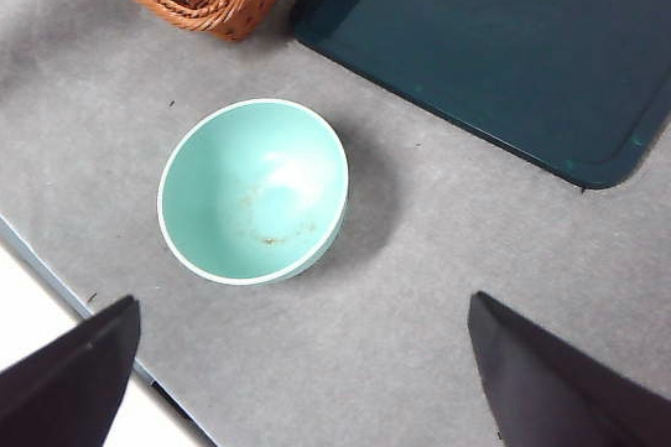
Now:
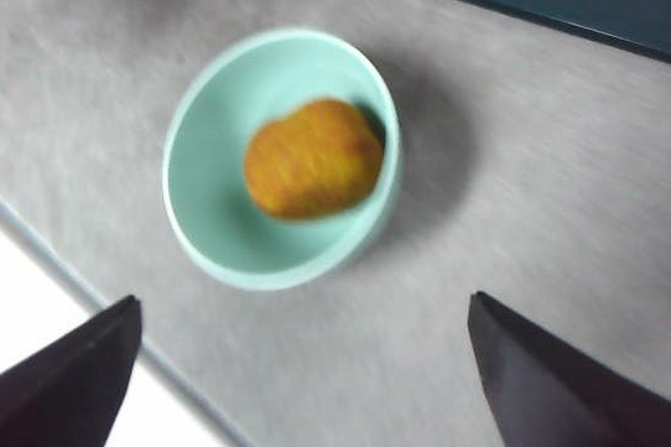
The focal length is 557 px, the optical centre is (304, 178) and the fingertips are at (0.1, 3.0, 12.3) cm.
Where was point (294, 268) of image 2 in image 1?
[251, 275]
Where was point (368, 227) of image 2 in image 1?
[313, 250]
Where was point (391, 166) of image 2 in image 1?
[338, 208]
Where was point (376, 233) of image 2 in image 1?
[319, 256]
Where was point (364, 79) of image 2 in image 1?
[327, 143]
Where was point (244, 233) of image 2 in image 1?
[212, 245]
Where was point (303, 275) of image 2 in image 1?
[256, 281]
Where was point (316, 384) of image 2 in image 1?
[253, 370]
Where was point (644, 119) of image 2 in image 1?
[514, 201]
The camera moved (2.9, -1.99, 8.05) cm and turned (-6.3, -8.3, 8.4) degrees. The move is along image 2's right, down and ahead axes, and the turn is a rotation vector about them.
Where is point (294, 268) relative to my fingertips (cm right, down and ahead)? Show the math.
Same point in image 1: (251, 275)
Lens distortion: small
Without the rotation = (251, 275) rotated by (6.3, 8.3, -8.4) degrees = (342, 214)
Shift in y = 214 − 268 = -54 px
Pixels from centre = 214 − 178 = 36 px
Depth = (focal length × move down − pixels from centre × move ahead) / shift = (557 × (-1.99) − 36 × 8.05) / (-54) = (-1108.43 − 289.8) / (-54) = -1398.23 / (-54) = 25.9 cm
Right of the camera = (x − centre x) × depth / focal length = (294 − 304) × 25.9 / 557 = -0.5 cm
Down from the camera = (y − centre y) × depth / focal length = (268 − 178) × 25.9 / 557 = 4.2 cm
From the fingertips = (right, down, depth) − fingertips = (-0.5, 4.2, 25.9) − (0.1, 3.0, 12.3) = (-0.6, 1.2, 13.6) cm
Is that point where the fingertips would close? no
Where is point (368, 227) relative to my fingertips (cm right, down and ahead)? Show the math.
Same point in image 1: (313, 250)
Lens distortion: small
Without the rotation = (313, 250) rotated by (6.3, 8.3, -8.4) degrees = (400, 181)
Shift in y = 181 − 227 = -46 px
Pixels from centre = 181 − 178 = 3 px
Depth = (focal length × move down − pixels from centre × move ahead) / shift = (557 × (-1.99) − 3 × 8.05) / (-46) = (-1108.43 − 24.15) / (-46) = -1132.58 / (-46) = 24.6 cm
Right of the camera = (x − centre x) × depth / focal length = (368 − 304) × 24.6 / 557 = 2.8 cm
Down from the camera = (y − centre y) × depth / focal length = (227 − 178) × 24.6 / 557 = 2.2 cm
From the fingertips = (right, down, depth) − fingertips = (2.8, 2.2, 24.6) − (0.1, 3.0, 12.3) = (2.7, -0.8, 12.3) cm
Is that point where the fingertips would close? no
